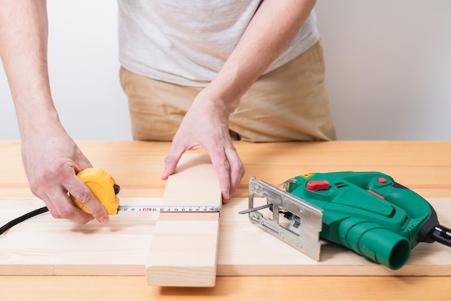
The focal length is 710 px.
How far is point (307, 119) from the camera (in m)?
1.378
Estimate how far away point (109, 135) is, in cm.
179.5
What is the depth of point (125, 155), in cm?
124.7
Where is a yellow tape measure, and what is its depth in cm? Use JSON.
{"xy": [100, 189], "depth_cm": 97.7}
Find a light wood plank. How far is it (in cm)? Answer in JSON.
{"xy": [187, 230], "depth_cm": 95.1}
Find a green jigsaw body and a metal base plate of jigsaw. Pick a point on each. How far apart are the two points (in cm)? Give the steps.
Green jigsaw body: pixel (367, 213), depth ≈ 91.7 cm
Metal base plate of jigsaw: pixel (296, 226), depth ≈ 96.9 cm
Offset across the image ≈ 8.9 cm
Depth offset = 96.9 − 91.7 = 5.2 cm
Total distance = √(offset across the image² + depth offset²) = √(8.9² + 5.2²) = 10.3 cm
